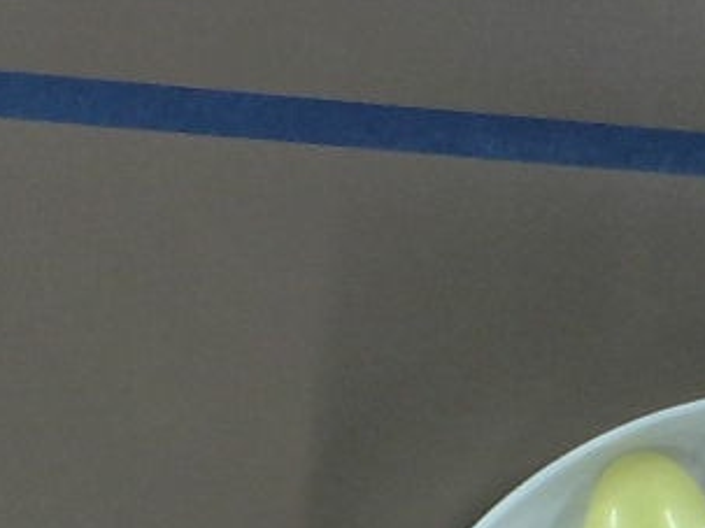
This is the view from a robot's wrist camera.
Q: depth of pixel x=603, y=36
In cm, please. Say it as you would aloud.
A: Twenty-four centimetres
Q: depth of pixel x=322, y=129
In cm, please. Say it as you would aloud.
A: Twenty-three centimetres
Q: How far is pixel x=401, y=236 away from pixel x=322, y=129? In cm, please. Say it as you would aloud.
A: Three centimetres
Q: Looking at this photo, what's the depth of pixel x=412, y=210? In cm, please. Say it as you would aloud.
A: Twenty-three centimetres
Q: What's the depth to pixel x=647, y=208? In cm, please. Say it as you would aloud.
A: Twenty-four centimetres
